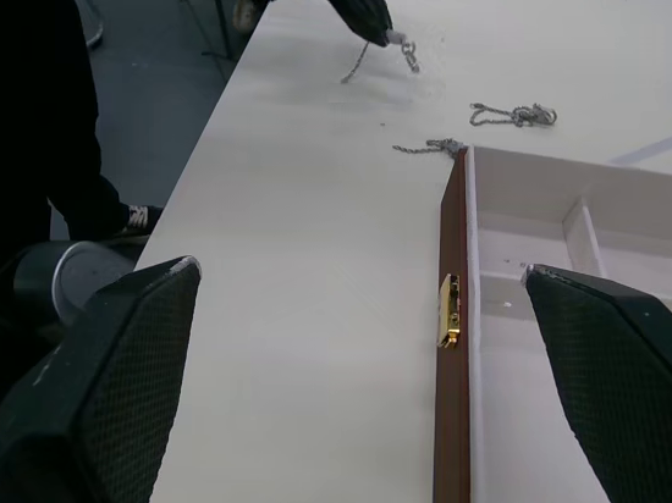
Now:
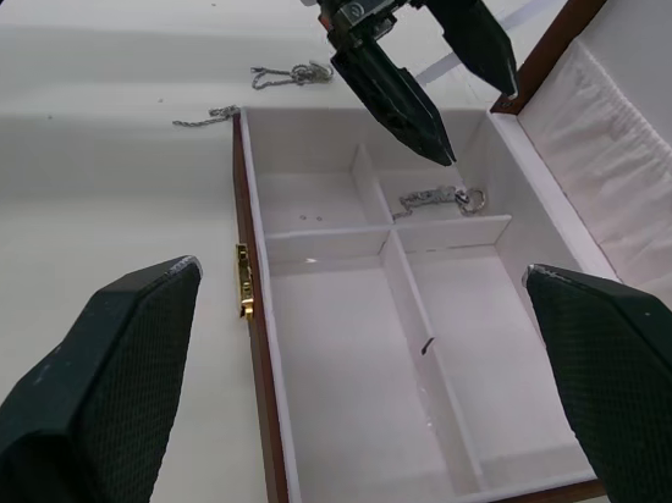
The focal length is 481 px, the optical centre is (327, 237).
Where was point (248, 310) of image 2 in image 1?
[452, 340]
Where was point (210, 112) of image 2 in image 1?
[427, 142]
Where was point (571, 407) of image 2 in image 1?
on the gripper
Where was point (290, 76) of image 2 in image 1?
[509, 116]
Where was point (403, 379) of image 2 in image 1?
hidden
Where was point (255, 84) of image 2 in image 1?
[473, 120]
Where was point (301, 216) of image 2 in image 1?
[504, 258]
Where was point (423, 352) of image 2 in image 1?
hidden
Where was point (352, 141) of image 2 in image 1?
[573, 192]
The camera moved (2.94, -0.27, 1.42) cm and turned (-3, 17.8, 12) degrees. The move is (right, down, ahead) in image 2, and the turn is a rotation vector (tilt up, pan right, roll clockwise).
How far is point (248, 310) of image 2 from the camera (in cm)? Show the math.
In image 1: (452, 340)
Lens distortion: small
Without the rotation = (452, 340) rotated by (3, -17.8, -12) degrees = (316, 299)
Disparity in x = 316 - 248 = 68 px
Pixels from centre = 316 - 327 = -11 px
Depth = (focal length × move right - pixels from centre × move ahead) / disparity = (481 × 2.94 - (-11) × 1.42) / 68 = (1414.14 - (-15.62)) / 68 = 1429.76 / 68 = 21.0 cm
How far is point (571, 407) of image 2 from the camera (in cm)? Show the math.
In image 1: it moves with the camera, so can't triangulate
Estimated depth ≈ 8.6 cm
